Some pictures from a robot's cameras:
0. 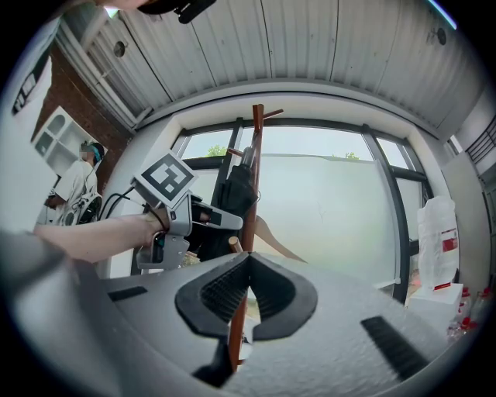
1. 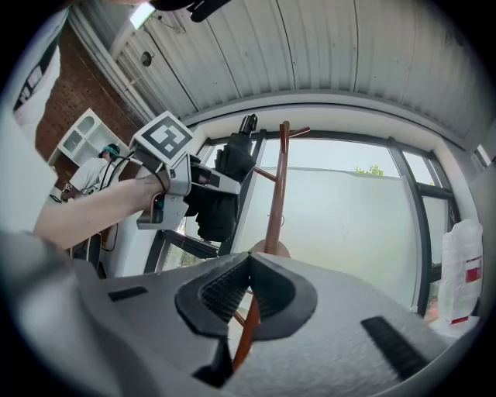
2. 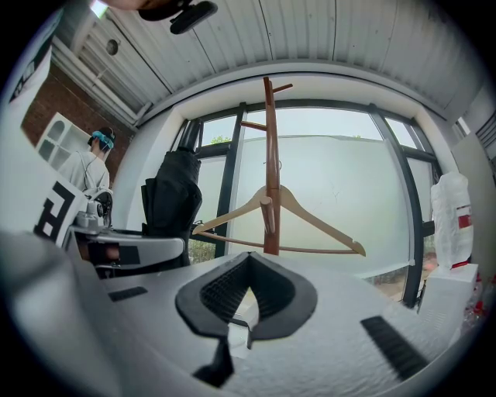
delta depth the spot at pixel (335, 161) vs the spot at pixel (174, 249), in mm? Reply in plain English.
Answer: Approximately 717 mm.
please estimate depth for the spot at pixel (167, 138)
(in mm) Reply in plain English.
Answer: Somewhere near 1241 mm.
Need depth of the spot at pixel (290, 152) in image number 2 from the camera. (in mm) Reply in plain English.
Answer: It's about 967 mm away.
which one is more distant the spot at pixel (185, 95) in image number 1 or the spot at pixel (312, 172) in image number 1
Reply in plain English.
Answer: The spot at pixel (185, 95) in image number 1 sits farther back.
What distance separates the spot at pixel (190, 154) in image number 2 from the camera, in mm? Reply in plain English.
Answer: Around 166 mm.
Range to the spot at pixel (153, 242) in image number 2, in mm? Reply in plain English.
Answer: It's roughly 97 mm from the lens.
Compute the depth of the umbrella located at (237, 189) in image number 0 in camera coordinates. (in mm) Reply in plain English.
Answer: Approximately 232 mm.
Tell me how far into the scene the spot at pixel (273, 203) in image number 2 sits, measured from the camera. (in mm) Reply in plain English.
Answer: 249 mm, roughly.
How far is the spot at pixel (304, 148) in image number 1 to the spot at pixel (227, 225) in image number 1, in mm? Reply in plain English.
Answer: About 1310 mm apart.
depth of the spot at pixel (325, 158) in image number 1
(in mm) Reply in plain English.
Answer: Approximately 1048 mm.
